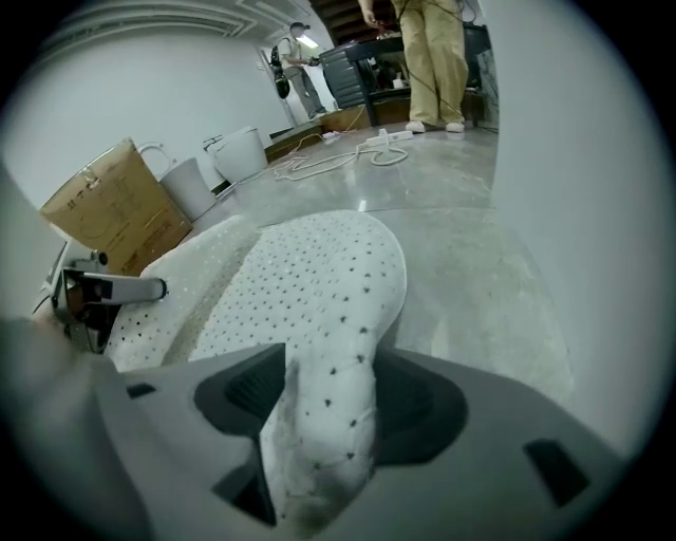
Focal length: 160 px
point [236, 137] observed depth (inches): 44
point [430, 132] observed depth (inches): 22
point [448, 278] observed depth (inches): 5
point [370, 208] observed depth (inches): 9
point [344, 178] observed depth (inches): 14
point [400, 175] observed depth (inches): 11
